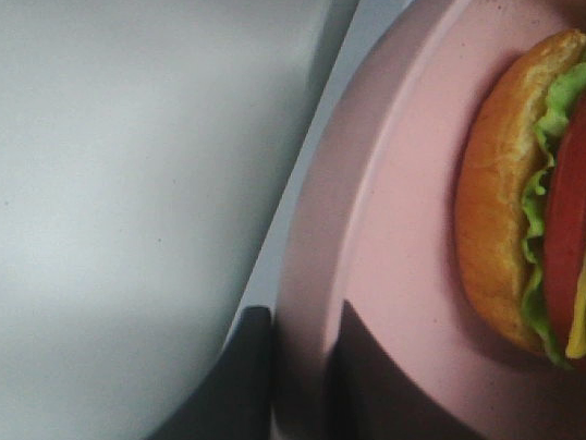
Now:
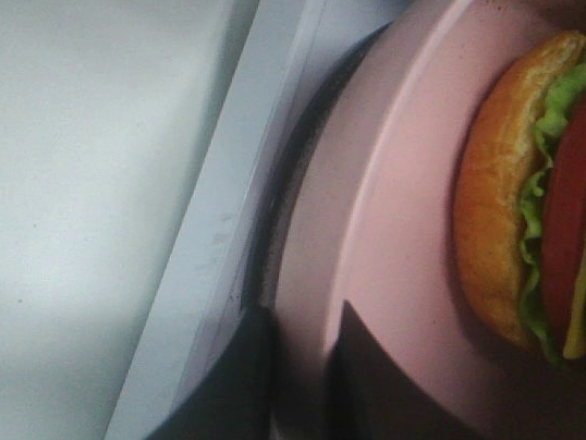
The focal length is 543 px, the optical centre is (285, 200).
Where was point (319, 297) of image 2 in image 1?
moved
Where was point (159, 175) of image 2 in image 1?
[273, 151]
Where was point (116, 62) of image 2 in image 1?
[249, 56]
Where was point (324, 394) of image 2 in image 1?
on the gripper
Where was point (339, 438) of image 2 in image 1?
on the gripper
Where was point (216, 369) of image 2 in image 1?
on the gripper
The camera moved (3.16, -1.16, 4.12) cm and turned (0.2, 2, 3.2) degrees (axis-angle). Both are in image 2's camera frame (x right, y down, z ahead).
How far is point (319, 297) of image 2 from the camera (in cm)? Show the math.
Same point in image 1: it moved, so can't triangulate
Depth by eye: about 9.4 cm
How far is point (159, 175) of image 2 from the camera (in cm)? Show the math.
Same point in image 1: (273, 151)
Lens distortion: small
With the camera's turn undone = (273, 151) rotated by (-0.2, -2, -3.2) degrees = (251, 154)
Disparity in x = 251 - 159 = 92 px
Pixels from centre = 251 - 285 = -34 px
Depth = (focal length * move right - pixels from centre * move ahead) / disparity = (543 * 3.16 - (-34) * 4.12) / 92 = (1715.88 - (-140.08)) / 92 = 1855.96 / 92 = 20.2 cm
